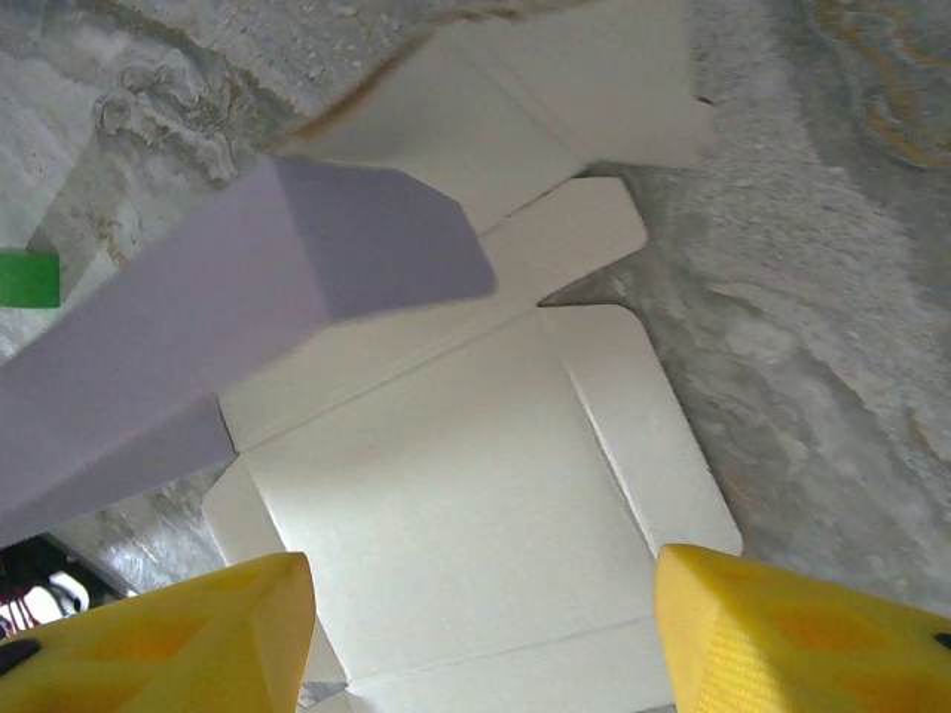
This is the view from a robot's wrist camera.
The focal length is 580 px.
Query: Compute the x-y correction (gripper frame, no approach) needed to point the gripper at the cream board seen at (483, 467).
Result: 2 millimeters to the right / 88 millimeters down.
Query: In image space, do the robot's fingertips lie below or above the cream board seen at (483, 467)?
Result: Below.
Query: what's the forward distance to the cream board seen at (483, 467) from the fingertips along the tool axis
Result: About 151 millimeters.
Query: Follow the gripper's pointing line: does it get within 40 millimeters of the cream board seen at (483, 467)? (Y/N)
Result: N.
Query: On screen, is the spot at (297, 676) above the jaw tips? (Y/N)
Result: N.
